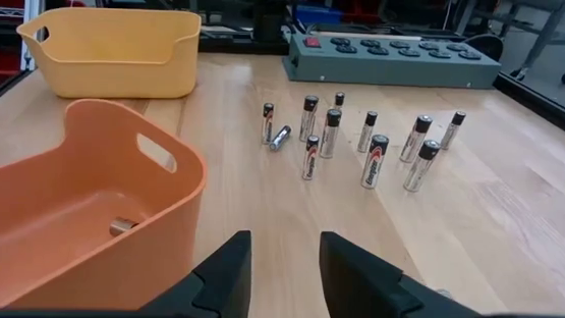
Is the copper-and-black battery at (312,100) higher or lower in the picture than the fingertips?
higher
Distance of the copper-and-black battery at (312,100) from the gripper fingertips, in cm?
25.7
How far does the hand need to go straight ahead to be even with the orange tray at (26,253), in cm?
9.6
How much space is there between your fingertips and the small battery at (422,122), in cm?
26.9
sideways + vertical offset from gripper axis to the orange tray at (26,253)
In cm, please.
16.6 left, then 6.5 down
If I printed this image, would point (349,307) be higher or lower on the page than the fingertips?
lower
